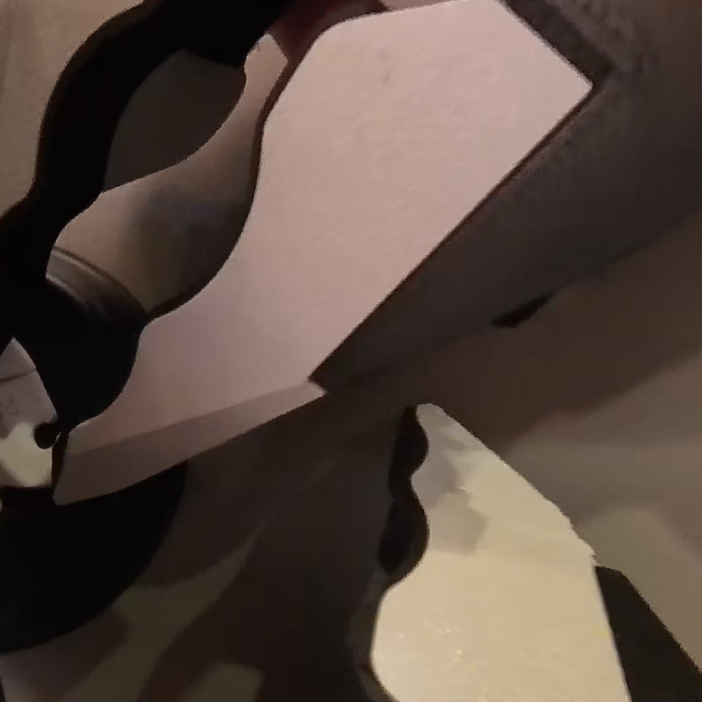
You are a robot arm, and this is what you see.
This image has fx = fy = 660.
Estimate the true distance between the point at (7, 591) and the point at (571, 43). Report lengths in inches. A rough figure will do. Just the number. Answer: 5
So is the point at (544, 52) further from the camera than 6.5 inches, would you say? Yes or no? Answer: no
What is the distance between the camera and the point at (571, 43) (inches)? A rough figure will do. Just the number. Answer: 3
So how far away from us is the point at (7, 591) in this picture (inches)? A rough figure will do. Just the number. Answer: 5
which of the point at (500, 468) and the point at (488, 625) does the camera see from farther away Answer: point at (500, 468)
